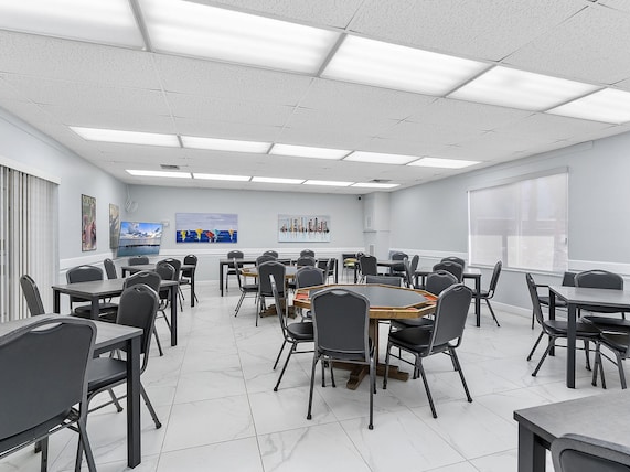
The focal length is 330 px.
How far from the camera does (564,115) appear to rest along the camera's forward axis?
3.72 meters

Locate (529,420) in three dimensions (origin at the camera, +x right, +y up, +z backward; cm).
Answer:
(64, -55, -100)

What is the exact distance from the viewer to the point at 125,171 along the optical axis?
6734 millimetres

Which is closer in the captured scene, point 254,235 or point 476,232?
point 476,232

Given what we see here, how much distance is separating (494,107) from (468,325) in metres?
3.11

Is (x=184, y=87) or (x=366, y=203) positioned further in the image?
(x=366, y=203)

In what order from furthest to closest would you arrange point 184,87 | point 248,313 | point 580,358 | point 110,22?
1. point 248,313
2. point 580,358
3. point 184,87
4. point 110,22

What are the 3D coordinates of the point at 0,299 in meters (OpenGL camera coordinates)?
(-3.42, -0.69, -3.52)

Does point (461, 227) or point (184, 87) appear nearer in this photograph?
point (184, 87)

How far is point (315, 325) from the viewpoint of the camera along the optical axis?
2352mm

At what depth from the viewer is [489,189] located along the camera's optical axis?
6.46 metres

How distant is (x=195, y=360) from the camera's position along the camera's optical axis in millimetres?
3496

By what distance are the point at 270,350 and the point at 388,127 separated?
3029 mm

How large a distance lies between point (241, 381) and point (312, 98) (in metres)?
2.75

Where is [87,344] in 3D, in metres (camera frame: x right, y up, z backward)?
(-1.07, -0.51, -1.54)

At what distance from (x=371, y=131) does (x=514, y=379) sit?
10.2 feet

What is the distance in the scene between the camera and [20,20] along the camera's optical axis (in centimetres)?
202

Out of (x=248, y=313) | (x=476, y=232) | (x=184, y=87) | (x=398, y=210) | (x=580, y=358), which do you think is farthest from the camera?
(x=398, y=210)

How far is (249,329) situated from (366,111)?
3.25 m

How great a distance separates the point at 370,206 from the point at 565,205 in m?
5.65

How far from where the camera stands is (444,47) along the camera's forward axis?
7.75 feet

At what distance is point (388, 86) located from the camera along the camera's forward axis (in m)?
2.99

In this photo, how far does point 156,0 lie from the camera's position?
188cm
